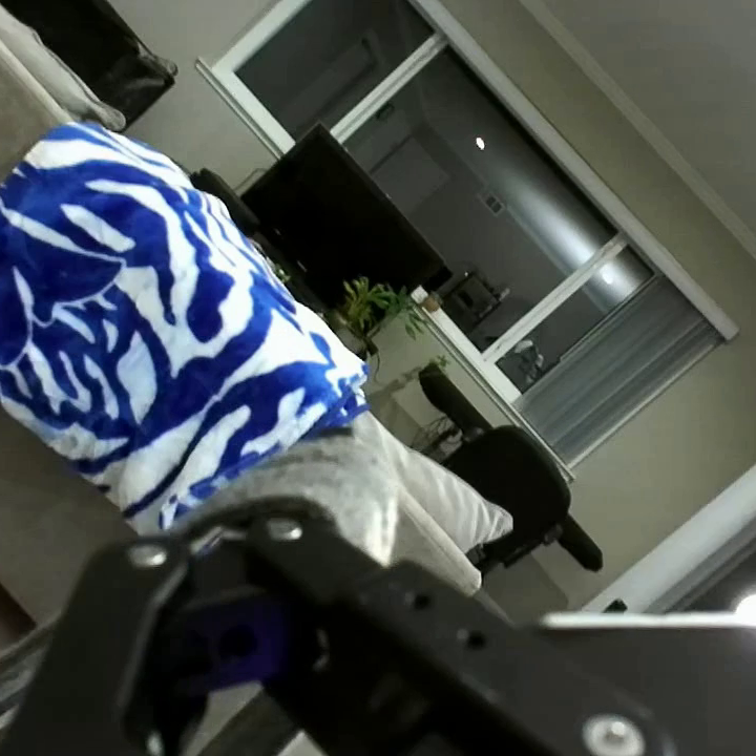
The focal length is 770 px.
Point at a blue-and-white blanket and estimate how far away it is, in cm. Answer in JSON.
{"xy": [98, 302], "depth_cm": 112.7}
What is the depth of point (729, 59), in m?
3.17
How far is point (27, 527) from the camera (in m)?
1.31
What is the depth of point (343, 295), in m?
3.85
